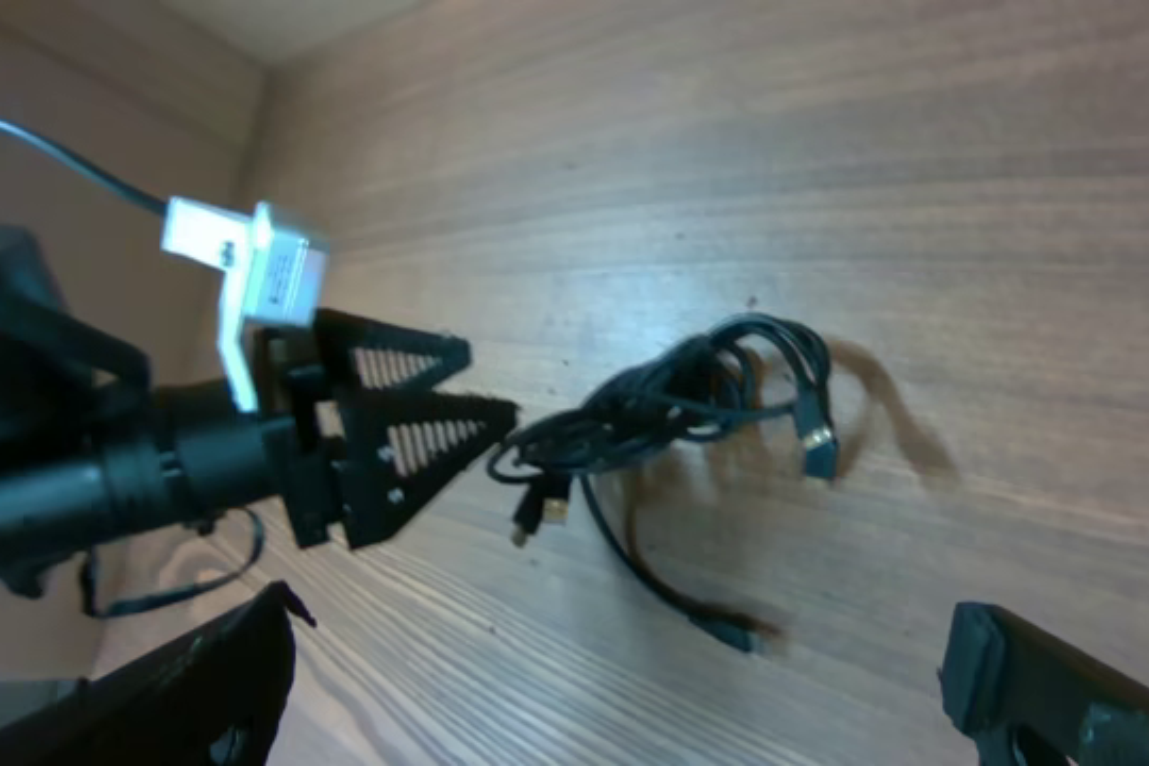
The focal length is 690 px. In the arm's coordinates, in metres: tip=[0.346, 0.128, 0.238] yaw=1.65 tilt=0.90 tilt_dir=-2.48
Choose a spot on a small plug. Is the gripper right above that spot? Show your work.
Small plug: at (813, 418)
Going straight down, the gripper lands at: (963, 602)
Offset right in the image ~ -0.050 m
Offset up in the image ~ 0.080 m
Image right, in the arm's axes = (cos(yaw), sin(yaw)) = (cos(1.65), sin(1.65)) = (-0.079, 0.997)
Image up, in the arm's axes = (-sin(yaw), cos(yaw)) = (-0.997, -0.079)
Move = offset right * image right + offset up * image up = -0.050 * (-0.079, 0.997) + 0.080 * (-0.997, -0.079) = (-0.076, -0.056) m
Goal = tip + move = (0.346, 0.128) + (-0.076, -0.056) = (0.270, 0.072) m
Length of the move = sqrt((-0.076)**2 + (-0.056)**2) = 0.094 m
Lined up (within 0.02 m)? 0.094 >= 0.02, so no
